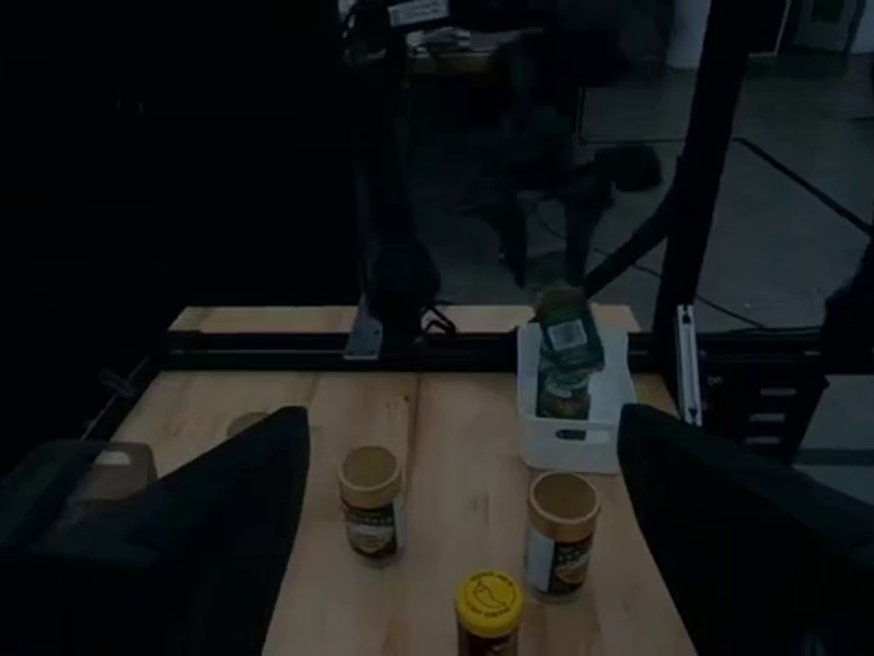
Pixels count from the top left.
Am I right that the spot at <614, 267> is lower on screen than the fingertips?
No.
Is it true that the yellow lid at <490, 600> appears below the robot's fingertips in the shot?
Yes.
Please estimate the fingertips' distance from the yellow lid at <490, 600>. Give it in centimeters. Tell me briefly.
Something like 35.6 centimetres.
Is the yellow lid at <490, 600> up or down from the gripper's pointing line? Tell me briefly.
Go down.
